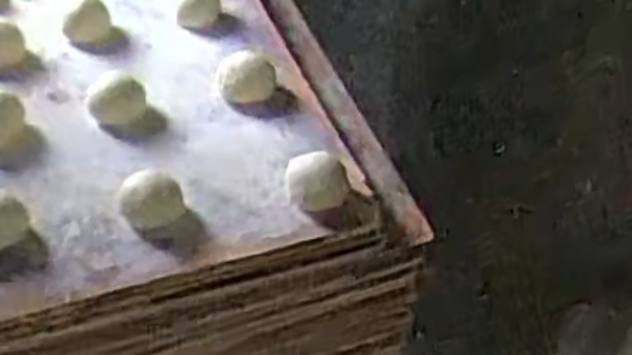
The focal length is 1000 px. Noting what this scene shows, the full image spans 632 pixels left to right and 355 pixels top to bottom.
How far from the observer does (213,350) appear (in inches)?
21.01

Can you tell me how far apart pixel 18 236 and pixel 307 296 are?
15.3 centimetres

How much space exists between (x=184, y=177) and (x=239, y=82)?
82 mm

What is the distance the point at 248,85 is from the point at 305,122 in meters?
0.040

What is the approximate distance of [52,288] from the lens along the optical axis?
0.483 m

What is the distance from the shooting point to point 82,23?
64.7cm

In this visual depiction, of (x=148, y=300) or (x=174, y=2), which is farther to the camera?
(x=174, y=2)

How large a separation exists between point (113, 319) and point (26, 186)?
3.65 inches

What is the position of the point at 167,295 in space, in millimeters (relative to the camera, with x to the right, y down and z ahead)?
(-74, 58, 495)

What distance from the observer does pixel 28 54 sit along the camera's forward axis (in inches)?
24.82

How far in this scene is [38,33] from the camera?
64.1 centimetres

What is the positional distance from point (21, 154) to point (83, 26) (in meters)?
0.126

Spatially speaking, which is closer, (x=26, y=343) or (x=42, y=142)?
(x=26, y=343)

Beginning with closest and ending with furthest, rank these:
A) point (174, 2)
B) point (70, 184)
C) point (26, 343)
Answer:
point (26, 343) < point (70, 184) < point (174, 2)

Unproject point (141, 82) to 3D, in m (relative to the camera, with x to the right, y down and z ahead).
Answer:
(-0.105, -0.057, 0.599)

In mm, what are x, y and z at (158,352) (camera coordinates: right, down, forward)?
(-82, 91, 518)

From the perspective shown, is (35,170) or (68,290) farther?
(35,170)

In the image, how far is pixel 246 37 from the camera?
2.125ft

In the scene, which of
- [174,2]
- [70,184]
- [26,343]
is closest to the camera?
[26,343]

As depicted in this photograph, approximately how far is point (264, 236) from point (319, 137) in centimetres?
9.0

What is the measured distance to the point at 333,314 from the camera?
0.552 metres

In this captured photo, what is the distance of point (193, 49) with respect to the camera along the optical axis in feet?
2.088

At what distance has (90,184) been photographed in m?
0.535
